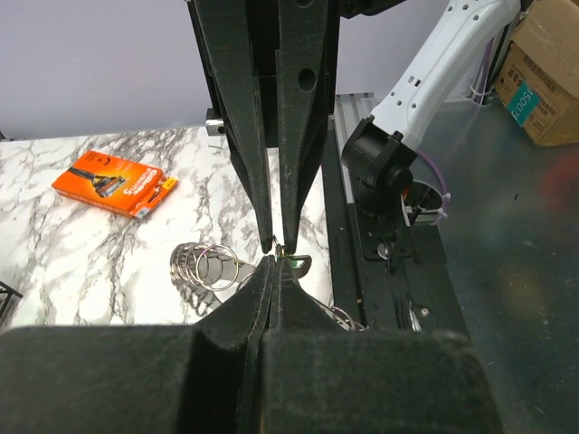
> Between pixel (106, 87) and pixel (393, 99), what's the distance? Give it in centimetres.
About 58.9cm
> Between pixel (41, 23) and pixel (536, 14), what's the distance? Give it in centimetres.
About 82.9cm
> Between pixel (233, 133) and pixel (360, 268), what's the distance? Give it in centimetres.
About 36.8cm
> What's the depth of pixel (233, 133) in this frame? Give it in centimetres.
About 16.7cm
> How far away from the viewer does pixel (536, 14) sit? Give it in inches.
About 21.6in
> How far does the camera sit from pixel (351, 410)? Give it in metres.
About 0.029m
